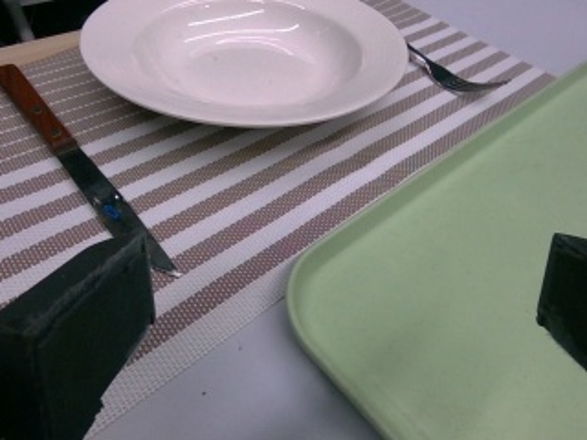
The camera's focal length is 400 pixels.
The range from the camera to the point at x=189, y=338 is 6.4 in.
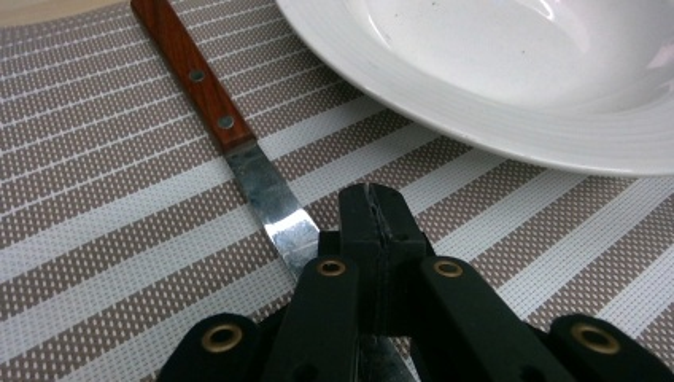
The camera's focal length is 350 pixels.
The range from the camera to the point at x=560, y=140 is 3.9 in.
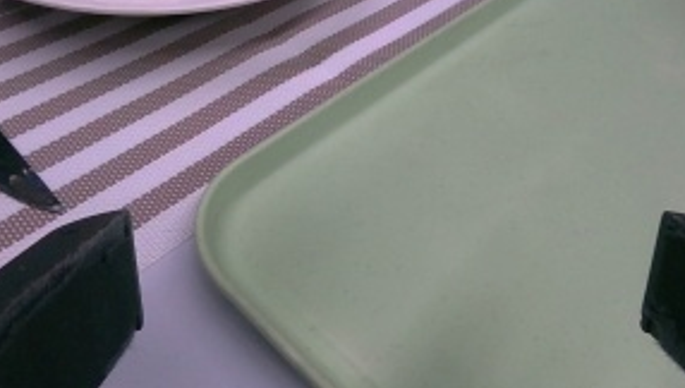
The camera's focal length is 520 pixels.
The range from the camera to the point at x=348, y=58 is 9.7 in.
